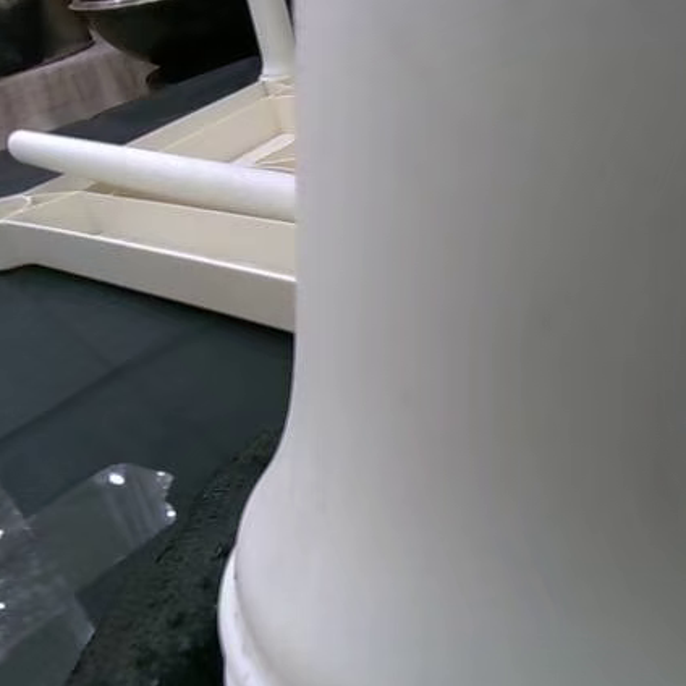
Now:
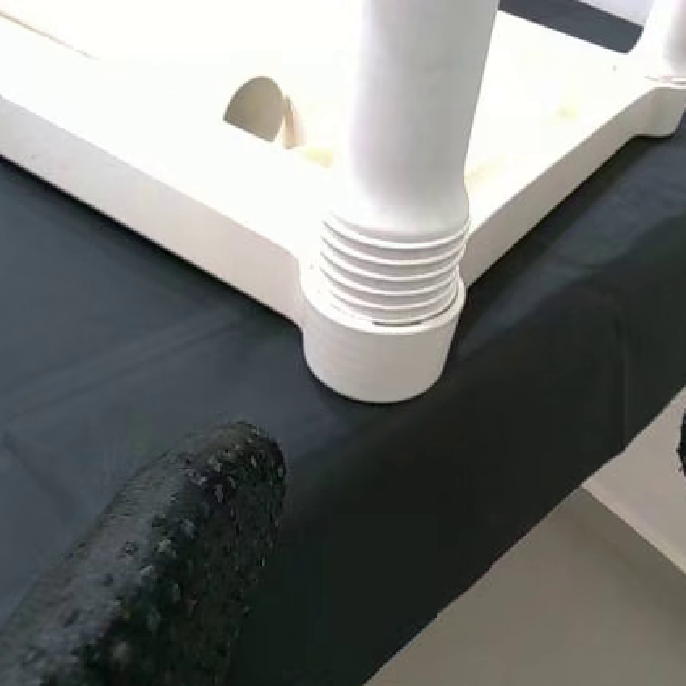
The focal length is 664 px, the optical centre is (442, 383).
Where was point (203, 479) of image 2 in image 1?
on the gripper
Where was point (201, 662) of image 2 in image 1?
on the gripper
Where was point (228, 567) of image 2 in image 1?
on the gripper
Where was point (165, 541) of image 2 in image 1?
on the gripper
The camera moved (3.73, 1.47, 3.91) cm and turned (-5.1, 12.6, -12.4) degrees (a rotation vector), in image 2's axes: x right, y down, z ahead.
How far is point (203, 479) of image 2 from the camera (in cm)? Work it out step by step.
Same point in image 1: it moves with the camera, so can't triangulate
Depth ≈ 7.6 cm
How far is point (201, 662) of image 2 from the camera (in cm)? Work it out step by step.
Same point in image 1: it moves with the camera, so can't triangulate
Depth ≈ 7.0 cm
